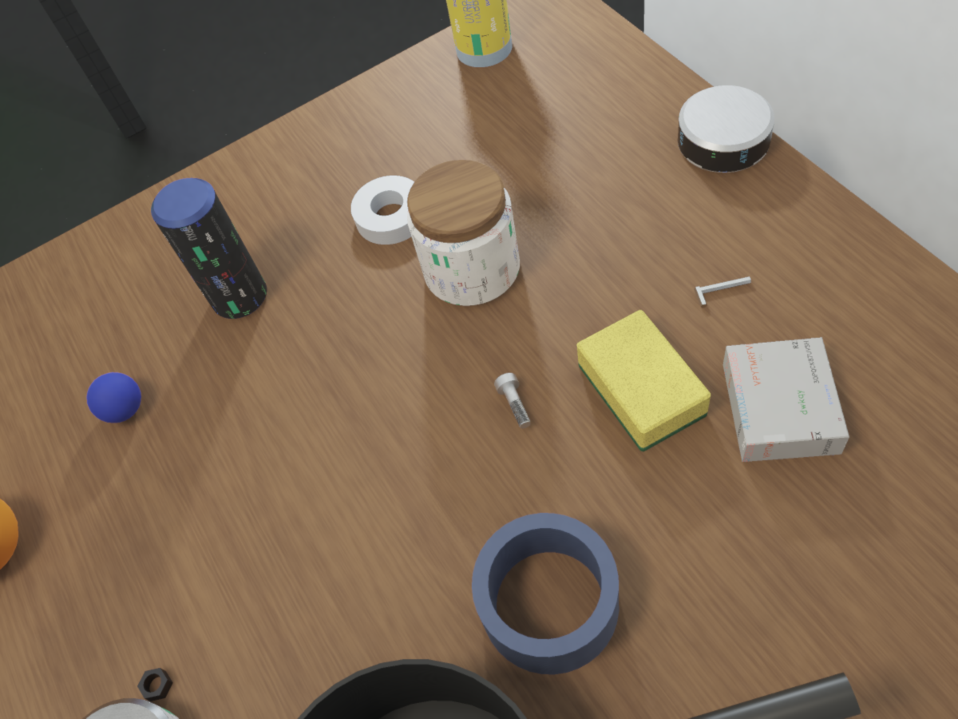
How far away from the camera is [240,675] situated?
0.64m

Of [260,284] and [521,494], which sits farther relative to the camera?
[260,284]

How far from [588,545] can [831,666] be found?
6.95 inches

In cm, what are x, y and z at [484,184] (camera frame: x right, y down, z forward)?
(0.4, -14.1, 72.8)

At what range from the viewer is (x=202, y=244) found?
2.387 feet

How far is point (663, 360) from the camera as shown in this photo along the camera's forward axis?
0.69 metres

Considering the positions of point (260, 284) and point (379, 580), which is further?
point (260, 284)

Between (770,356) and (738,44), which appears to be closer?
(770,356)

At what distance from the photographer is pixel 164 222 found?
0.71 metres

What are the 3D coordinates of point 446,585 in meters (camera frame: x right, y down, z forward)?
(-0.024, 0.165, 0.658)

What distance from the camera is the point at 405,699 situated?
1.969ft

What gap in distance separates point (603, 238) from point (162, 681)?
1.661 feet

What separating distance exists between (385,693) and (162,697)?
17.6cm

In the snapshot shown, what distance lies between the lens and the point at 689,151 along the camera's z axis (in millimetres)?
829

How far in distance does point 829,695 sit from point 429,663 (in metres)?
0.22

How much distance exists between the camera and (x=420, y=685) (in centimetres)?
57.8

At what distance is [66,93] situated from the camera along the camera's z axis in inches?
96.11
